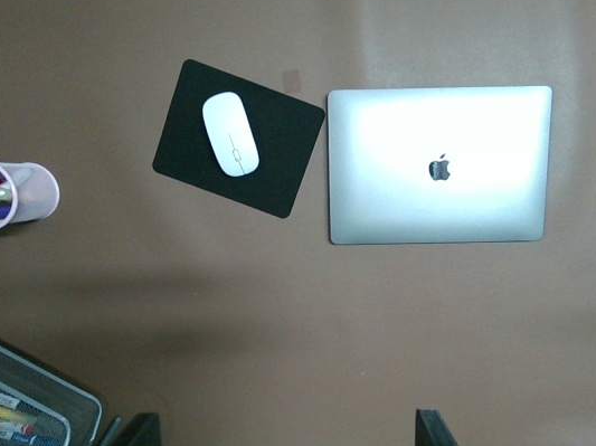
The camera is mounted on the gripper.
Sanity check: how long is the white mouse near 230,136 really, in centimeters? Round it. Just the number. 11
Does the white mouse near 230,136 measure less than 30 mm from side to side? no
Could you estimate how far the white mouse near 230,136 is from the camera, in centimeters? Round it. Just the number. 58
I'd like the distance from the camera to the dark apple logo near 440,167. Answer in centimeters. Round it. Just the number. 60
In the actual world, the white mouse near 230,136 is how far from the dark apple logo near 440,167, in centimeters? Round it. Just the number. 29
